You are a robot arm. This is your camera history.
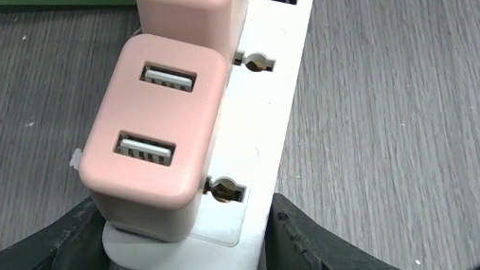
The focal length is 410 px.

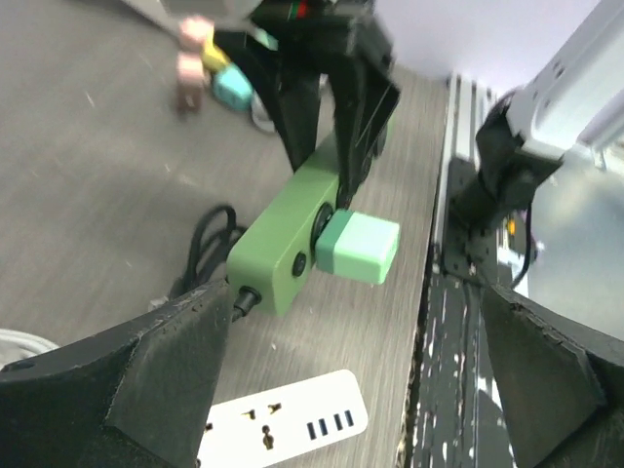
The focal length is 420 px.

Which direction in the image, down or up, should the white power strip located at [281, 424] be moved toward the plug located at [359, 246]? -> up
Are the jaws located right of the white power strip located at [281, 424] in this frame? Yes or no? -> Yes.
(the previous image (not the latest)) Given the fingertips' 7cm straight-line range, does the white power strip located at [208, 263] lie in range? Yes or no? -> Yes.
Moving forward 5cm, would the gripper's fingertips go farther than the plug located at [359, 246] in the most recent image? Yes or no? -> No.
